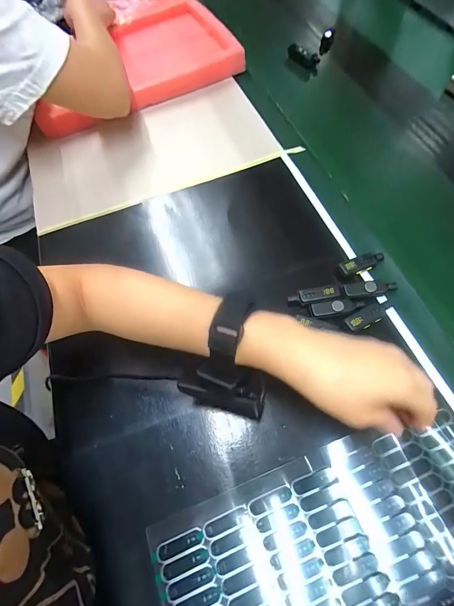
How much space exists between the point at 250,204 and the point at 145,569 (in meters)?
0.40

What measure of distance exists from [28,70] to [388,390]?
50.0 cm

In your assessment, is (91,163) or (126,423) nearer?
(126,423)

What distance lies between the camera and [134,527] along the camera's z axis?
0.868ft

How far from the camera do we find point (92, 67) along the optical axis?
0.37 meters

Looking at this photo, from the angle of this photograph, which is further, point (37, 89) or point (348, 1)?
point (348, 1)

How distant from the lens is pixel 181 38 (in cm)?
60.9

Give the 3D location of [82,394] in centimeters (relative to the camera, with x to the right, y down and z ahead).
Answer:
(-14.5, 9.2, 31.2)

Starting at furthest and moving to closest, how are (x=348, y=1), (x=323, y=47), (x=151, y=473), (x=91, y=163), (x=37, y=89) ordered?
(x=348, y=1) → (x=323, y=47) → (x=91, y=163) → (x=37, y=89) → (x=151, y=473)

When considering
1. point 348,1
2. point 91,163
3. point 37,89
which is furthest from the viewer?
point 348,1

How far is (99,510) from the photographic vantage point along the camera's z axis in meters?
0.27

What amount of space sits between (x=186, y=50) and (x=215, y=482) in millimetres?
712

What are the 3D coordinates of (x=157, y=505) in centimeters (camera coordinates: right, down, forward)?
(-6.1, 17.7, 27.3)

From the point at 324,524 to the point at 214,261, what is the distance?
284 millimetres

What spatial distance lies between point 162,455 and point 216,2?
104.9 cm

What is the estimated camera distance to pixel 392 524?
256 mm

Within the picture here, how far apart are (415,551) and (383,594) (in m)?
0.04

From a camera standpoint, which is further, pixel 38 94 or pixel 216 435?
pixel 38 94

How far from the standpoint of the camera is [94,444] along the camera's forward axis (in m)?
0.30

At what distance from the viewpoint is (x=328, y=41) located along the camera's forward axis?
601mm

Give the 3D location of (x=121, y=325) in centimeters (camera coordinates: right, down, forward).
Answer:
(-9.1, 1.9, 26.8)

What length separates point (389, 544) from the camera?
250 mm

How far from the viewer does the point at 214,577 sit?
0.25 metres
